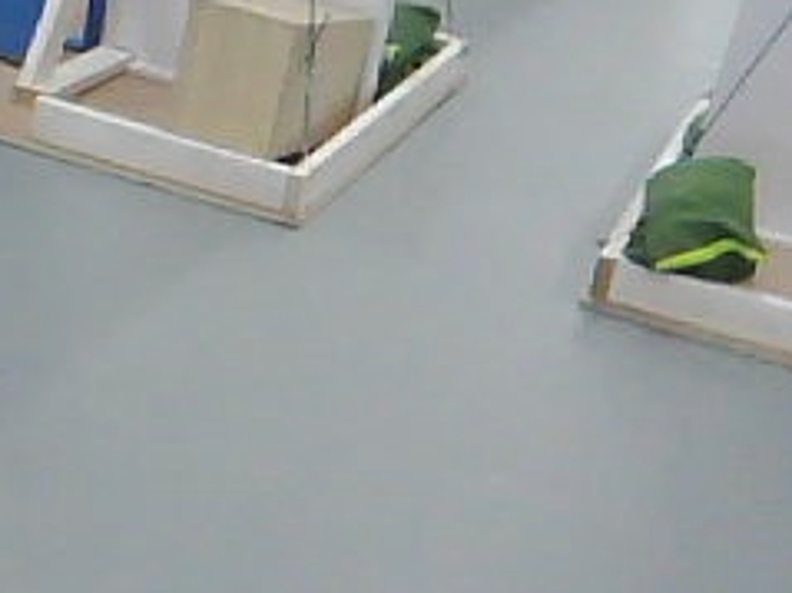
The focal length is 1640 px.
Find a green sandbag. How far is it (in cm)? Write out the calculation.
Position in the image: (697, 226)
Opposite edges: (641, 218), (753, 218)
Size in pixels = 753 - 641 = 112 px
Physical size ≈ 18.4 cm
Distance = focal length · physical size / size in pixels = 1640 · 18.4 / 112 = 269.4 cm
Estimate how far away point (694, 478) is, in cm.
223.5
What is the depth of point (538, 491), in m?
2.14
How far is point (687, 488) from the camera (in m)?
2.21
